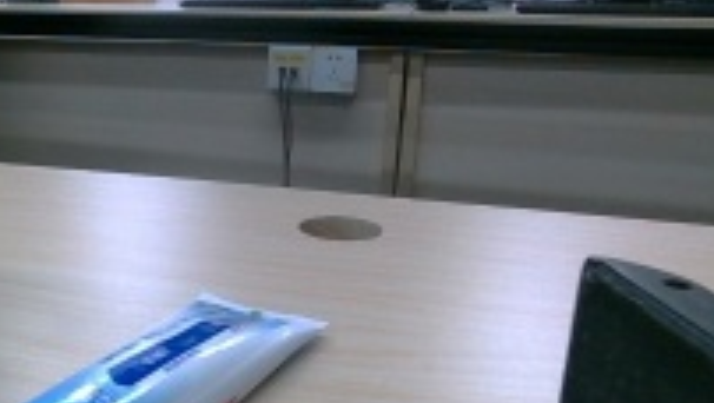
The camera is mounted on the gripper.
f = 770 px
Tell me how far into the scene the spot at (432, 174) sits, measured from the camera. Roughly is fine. Around 61 in.
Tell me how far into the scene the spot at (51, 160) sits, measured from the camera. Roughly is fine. Around 64 in.
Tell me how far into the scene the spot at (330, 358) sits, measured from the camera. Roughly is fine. Around 12 in.
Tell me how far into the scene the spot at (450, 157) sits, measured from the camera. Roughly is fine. Around 61 in.
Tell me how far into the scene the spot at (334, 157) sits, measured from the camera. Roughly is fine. Around 61 in.
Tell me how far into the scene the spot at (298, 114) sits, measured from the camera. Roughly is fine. Around 61 in.
